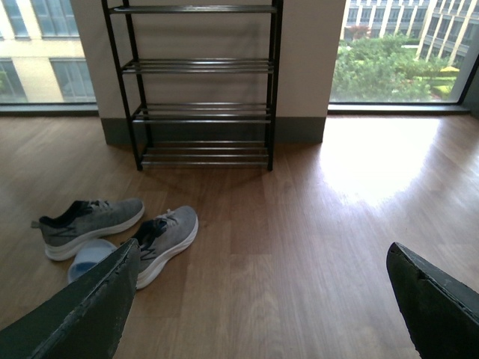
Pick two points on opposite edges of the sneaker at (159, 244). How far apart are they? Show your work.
True size ≈ 10.4 cm
Edge pixels: (141, 224), (172, 257)
Apparent size = sqrt((172 - 141)^2 + (257 - 224)^2) = 45 px
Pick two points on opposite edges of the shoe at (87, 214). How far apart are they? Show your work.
True size ≈ 10.3 cm
Edge pixels: (81, 201), (98, 237)
Apparent size = sqrt((98 - 81)^2 + (237 - 201)^2) = 40 px
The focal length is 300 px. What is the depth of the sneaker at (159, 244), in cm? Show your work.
Depth = focal length * true size / apparent size = 300 * 10.4 / 45 = 69.3 cm
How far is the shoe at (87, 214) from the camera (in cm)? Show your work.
Depth = focal length * true size / apparent size = 300 * 10.3 / 40 = 77.2 cm
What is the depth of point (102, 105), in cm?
117.7
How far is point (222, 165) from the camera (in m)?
1.145
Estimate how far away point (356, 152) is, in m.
1.250
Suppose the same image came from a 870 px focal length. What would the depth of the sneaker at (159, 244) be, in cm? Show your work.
Depth = focal length * true size / apparent size = 870 * 10.4 / 45 = 201.1 cm
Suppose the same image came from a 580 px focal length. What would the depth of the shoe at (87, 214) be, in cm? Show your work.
Depth = focal length * true size / apparent size = 580 * 10.3 / 40 = 149.3 cm
